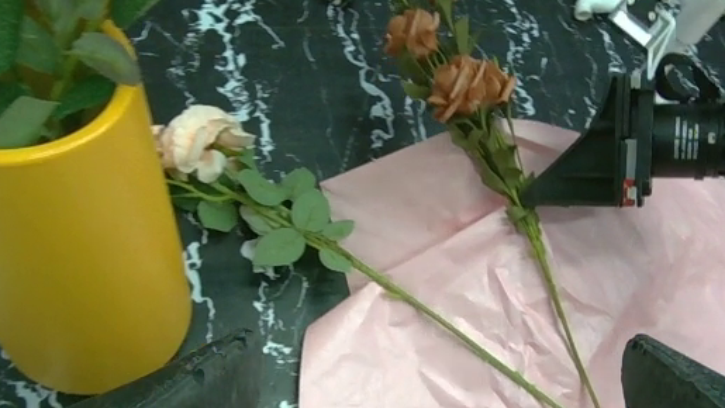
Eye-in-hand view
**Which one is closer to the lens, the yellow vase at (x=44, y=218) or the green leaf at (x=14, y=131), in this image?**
The green leaf.

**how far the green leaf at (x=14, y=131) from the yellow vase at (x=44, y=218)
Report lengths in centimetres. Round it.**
4 centimetres.

